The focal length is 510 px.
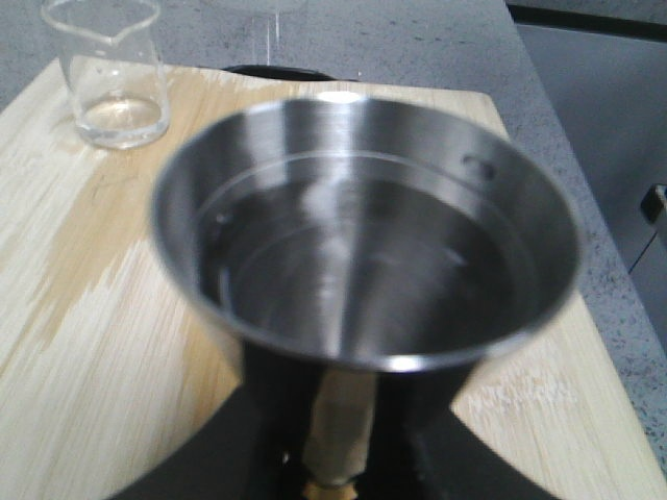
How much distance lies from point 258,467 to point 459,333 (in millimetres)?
51

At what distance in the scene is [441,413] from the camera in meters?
0.074

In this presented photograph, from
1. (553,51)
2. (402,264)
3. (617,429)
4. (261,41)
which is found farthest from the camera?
(553,51)

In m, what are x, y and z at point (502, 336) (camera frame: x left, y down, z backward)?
(-0.029, 0.018, -0.088)

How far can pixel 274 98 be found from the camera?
1.030 feet

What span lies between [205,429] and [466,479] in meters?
0.035

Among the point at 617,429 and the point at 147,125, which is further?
the point at 147,125

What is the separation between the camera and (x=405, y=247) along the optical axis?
111 millimetres

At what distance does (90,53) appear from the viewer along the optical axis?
22.7 centimetres

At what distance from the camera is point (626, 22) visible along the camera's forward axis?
0.700 meters

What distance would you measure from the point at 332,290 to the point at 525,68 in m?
0.385

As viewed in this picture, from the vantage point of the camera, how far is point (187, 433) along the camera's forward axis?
15.2 cm

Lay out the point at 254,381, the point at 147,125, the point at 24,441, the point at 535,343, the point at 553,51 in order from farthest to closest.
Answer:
the point at 553,51, the point at 147,125, the point at 535,343, the point at 24,441, the point at 254,381

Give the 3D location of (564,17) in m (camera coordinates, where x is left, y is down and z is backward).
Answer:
(-0.312, -0.288, -0.704)

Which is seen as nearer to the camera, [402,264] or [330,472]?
[330,472]

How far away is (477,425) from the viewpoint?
16.5cm

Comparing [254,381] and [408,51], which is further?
[408,51]

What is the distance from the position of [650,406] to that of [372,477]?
164 mm

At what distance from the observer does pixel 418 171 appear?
105 millimetres

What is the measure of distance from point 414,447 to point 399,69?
1.224 feet

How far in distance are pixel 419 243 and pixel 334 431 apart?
5.1 centimetres

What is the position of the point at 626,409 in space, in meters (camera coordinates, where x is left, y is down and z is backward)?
(-0.099, 0.061, -0.175)

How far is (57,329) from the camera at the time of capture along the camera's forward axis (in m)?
0.175
